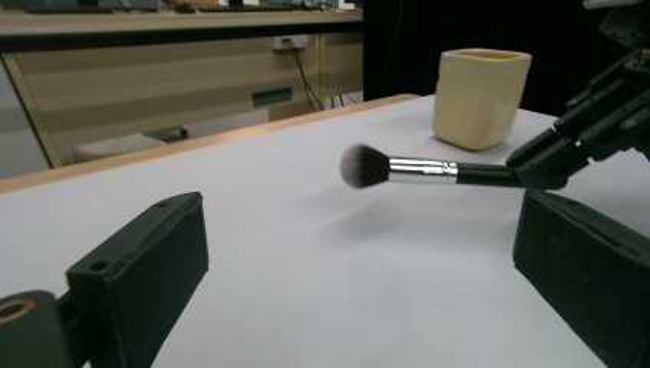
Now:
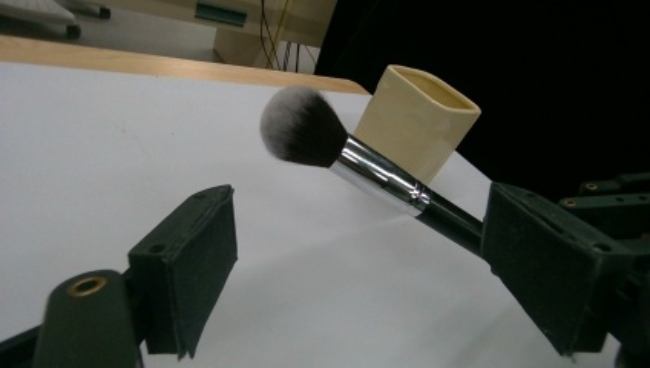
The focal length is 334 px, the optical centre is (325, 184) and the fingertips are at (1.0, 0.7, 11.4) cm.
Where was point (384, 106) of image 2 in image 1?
[450, 83]
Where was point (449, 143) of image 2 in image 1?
[515, 88]
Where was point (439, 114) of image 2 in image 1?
[499, 67]
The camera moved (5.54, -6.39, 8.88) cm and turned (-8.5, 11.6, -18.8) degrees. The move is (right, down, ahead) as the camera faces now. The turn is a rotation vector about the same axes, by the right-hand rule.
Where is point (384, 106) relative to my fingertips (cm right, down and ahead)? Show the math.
Match in image 1: (450, 83)
Lens distortion: small
With the camera's turn undone = (450, 83) rotated by (8.5, -11.6, 18.8) degrees = (415, 70)
Shift in y = 70 - 106 = -36 px
Pixels from centre = 70 - 184 = -114 px
Depth = (focal length · move down - pixels from centre · move ahead) / shift = (334 · (-6.39) - (-114) · 8.88) / (-36) = (-2134.26 - (-1012.32)) / (-36) = -1121.94 / (-36) = 31.2 cm
Right of the camera = (x - centre x) · depth / focal length = (384 - 325) · 31.2 / 334 = 5.5 cm
Down from the camera = (y - centre y) · depth / focal length = (106 - 184) · 31.2 / 334 = -7.3 cm
Offset = (right, down, depth) - fingertips = (5.5, -7.3, 31.2) - (1.0, 0.7, 11.4) = (4.5, -8.0, 19.8) cm
Between the fingers? no
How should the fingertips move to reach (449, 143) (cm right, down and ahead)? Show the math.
Match in image 1: (515, 88)
Lens distortion: small
With the camera's turn undone = (515, 88) rotated by (8.5, -11.6, 18.8) degrees = (467, 98)
Shift in y = 98 - 143 = -45 px
Pixels from centre = 98 - 184 = -86 px
Depth = (focal length · move down - pixels from centre · move ahead) / shift = (334 · (-6.39) - (-86) · 8.88) / (-45) = (-2134.26 - (-763.68)) / (-45) = -1370.58 / (-45) = 30.5 cm
Right of the camera = (x - centre x) · depth / focal length = (449 - 325) · 30.5 / 334 = 11.3 cm
Down from the camera = (y - centre y) · depth / focal length = (143 - 184) · 30.5 / 334 = -3.7 cm
Offset = (right, down, depth) - fingertips = (11.3, -3.7, 30.5) - (1.0, 0.7, 11.4) = (10.3, -4.4, 19.1) cm
Between the fingers? no
